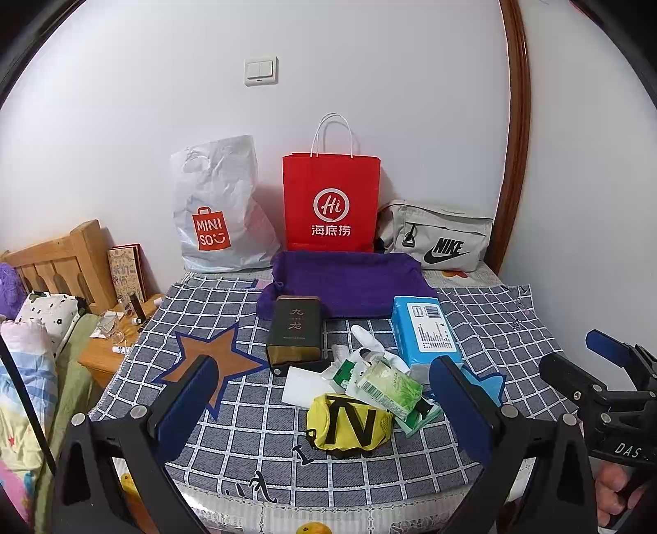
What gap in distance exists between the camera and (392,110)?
554mm

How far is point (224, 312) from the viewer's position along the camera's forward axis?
1.585 feet

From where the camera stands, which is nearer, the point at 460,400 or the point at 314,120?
the point at 460,400

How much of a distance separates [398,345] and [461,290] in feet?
0.959

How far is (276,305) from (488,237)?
0.624 meters

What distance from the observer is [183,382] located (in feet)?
0.257

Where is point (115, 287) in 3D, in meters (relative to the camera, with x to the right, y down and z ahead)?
(-0.802, 0.009, 0.722)

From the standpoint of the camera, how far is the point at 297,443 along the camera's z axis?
274mm

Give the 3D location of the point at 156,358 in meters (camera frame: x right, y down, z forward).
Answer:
(-0.291, 0.127, 0.353)

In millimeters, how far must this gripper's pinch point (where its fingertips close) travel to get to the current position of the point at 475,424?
85

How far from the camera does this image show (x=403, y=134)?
0.593m

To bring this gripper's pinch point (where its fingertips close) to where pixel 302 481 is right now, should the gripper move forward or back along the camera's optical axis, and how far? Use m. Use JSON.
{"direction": "forward", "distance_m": 0.098}

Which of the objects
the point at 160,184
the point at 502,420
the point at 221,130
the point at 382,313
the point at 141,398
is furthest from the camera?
the point at 160,184

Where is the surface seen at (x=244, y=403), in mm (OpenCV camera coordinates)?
(-114, 166, 317)

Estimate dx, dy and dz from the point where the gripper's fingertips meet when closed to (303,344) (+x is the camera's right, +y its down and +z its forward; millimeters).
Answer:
(-29, 47, 214)

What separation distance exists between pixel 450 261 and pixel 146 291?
1.060 m

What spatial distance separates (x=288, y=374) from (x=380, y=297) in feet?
0.960

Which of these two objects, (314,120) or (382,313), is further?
(314,120)

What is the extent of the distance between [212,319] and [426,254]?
0.539m

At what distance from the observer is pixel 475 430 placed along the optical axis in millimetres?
63

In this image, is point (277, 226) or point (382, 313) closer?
point (382, 313)

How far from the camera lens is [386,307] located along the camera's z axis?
467 mm

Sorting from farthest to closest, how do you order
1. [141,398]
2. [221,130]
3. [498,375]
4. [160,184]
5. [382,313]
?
1. [160,184]
2. [221,130]
3. [382,313]
4. [498,375]
5. [141,398]

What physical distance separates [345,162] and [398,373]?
45.6 cm

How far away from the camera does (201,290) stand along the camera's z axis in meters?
0.532

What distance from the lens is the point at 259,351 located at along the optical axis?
1.309 ft

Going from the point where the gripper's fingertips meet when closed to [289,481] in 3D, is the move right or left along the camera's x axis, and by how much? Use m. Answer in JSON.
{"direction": "left", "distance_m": 0.041}
